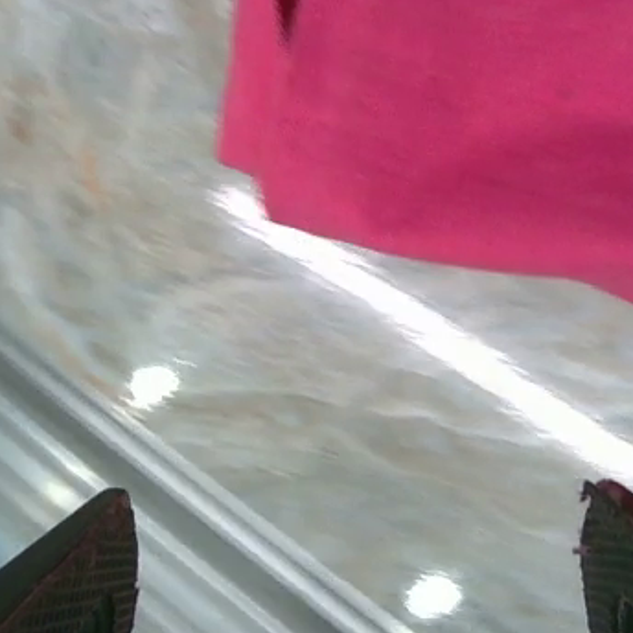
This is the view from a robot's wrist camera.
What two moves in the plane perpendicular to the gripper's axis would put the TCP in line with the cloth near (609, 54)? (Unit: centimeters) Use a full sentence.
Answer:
The alignment correction needed for the cloth near (609, 54) in the gripper's own frame is 7.1 cm right and 3.7 cm up.
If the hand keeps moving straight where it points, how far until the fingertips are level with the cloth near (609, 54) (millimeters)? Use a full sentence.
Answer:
Counting only the direction the gripper points, the cloth near (609, 54) is ahead of the jaw tips by 137 mm.
